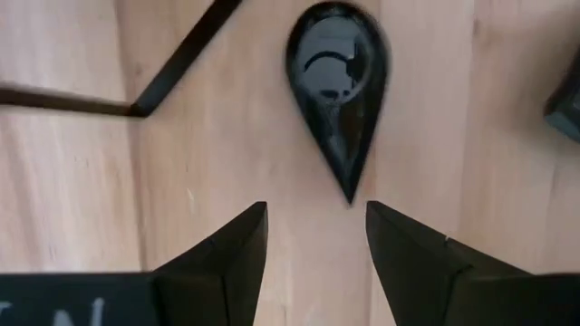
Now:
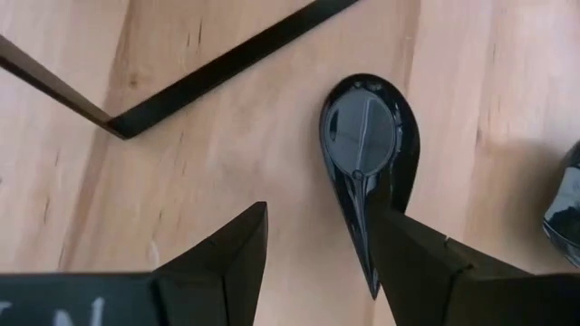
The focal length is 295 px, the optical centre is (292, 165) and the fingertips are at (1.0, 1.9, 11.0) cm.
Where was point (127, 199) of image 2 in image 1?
[162, 159]
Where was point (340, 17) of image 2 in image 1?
out of view
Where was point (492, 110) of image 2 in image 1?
out of view
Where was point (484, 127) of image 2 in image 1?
[484, 15]
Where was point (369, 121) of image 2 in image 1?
[335, 49]
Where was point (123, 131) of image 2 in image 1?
[142, 113]
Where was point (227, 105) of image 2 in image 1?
[209, 70]
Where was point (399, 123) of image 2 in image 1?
[367, 42]
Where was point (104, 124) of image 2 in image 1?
[125, 113]
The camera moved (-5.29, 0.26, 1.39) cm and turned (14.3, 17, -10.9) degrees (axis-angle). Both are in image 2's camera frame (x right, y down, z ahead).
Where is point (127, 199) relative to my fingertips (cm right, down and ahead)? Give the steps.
Match in image 1: (162, 159)
Lens distortion: small
Corrected for the turn = (162, 159) rotated by (-14.3, -17, 10.9) degrees = (31, 200)
Parallax in x = 31 - 127 = -96 px
Pixels from centre = 31 - 292 = -261 px
Depth = (focal length · move right - pixels from centre · move ahead) / parallax = (295 · (-5.29) - (-261) · 1.39) / (-96) = (-1560.55 - (-362.79)) / (-96) = -1197.76 / (-96) = 12.5 cm
Right of the camera = (x - centre x) · depth / focal length = (127 - 292) · 12.5 / 295 = -7.0 cm
Down from the camera = (y - centre y) · depth / focal length = (199 - 165) · 12.5 / 295 = 1.4 cm
From the fingertips = (right, down, depth) - fingertips = (-7.0, 1.4, 12.5) - (1.0, 1.9, 11.0) = (-8.0, -0.5, 1.5) cm
Between the fingers? no
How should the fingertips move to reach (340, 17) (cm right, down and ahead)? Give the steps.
Match in image 1: out of view, so can't triangulate
Depth by eye ≈ 14.8 cm
Right of the camera = (x - centre x) · depth / focal length = (340 - 292) · 14.8 / 295 = 2.4 cm
Down from the camera = (y - centre y) · depth / focal length = (17 - 165) · 14.8 / 295 = -7.4 cm
From the fingertips = (right, down, depth) - fingertips = (2.4, -7.4, 14.8) - (1.0, 1.9, 11.0) = (1.4, -9.3, 3.8) cm
Between the fingers? no
